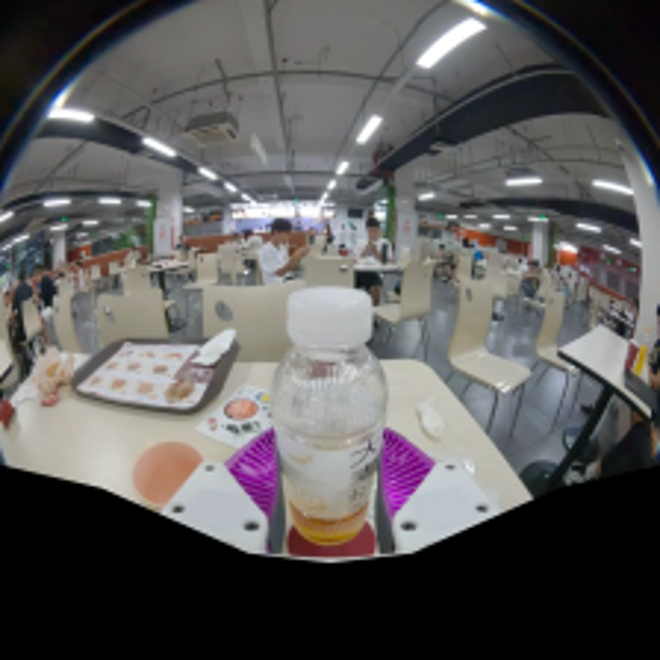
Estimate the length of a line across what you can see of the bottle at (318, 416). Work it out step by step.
True span ≈ 4.5 cm
Edge pixels: (275, 416), (384, 416)
Span in the image = 384 - 275 = 109 px
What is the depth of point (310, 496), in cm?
10.8
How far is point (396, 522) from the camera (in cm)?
6.2
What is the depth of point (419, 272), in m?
1.802
